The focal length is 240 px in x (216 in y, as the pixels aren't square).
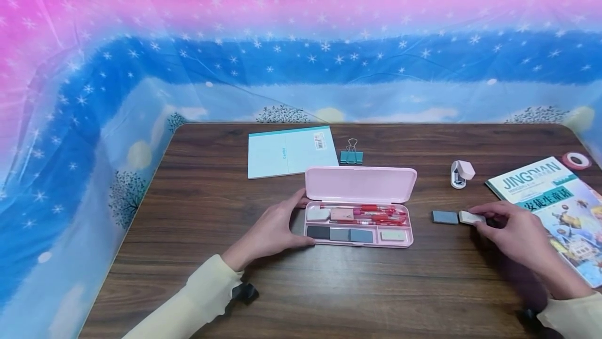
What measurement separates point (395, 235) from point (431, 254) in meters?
0.073

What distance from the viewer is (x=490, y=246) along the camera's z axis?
0.441m

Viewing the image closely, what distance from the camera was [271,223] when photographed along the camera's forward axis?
0.381 meters

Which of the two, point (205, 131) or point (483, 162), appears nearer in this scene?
point (483, 162)

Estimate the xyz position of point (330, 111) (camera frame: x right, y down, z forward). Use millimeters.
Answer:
(64, -168, 598)

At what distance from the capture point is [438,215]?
1.521ft

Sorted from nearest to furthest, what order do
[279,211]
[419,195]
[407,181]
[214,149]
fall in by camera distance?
[279,211] < [407,181] < [419,195] < [214,149]

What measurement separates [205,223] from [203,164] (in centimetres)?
16.3

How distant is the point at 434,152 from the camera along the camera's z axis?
1.835ft

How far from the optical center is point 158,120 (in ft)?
2.047

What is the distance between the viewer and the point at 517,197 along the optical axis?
0.476 meters

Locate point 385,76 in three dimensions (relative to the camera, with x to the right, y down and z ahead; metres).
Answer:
(0.175, -0.229, 0.513)

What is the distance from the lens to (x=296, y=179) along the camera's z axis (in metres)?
0.538

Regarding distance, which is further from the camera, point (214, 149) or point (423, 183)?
point (214, 149)

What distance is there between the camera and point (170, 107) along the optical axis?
65.4 cm

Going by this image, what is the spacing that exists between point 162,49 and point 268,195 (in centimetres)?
40.1

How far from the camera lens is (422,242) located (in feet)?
1.464

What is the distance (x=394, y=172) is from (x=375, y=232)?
0.133 m

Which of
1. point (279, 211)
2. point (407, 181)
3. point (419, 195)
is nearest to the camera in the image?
point (279, 211)

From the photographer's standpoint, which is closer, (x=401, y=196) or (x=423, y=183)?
(x=401, y=196)

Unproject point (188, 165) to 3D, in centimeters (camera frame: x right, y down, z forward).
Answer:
(-27.8, -1.5, 55.9)

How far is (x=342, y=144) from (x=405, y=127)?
18.0 cm

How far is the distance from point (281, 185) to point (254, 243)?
189 millimetres
